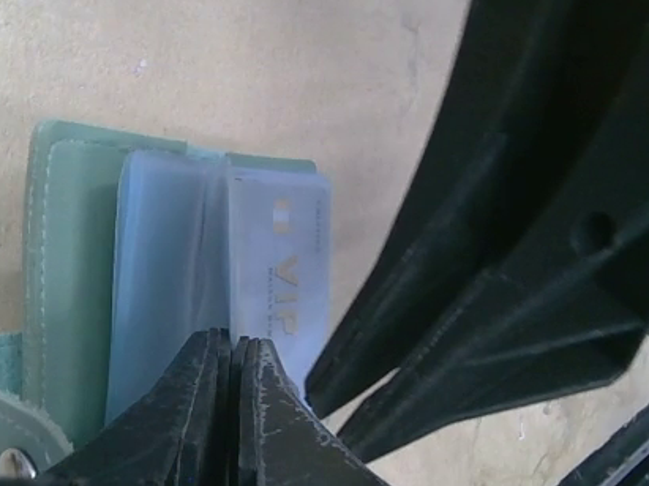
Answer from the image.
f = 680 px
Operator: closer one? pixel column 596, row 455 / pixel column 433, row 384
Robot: pixel column 433, row 384
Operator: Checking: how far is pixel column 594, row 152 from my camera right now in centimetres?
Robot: about 14.4 centimetres
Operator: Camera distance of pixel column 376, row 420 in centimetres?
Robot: about 16.4 centimetres
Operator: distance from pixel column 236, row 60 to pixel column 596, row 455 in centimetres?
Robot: about 32.6 centimetres
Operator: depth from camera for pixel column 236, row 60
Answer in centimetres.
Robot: about 25.9 centimetres
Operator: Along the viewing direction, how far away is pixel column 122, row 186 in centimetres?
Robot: about 13.4 centimetres
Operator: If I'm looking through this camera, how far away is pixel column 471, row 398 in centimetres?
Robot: about 17.7 centimetres
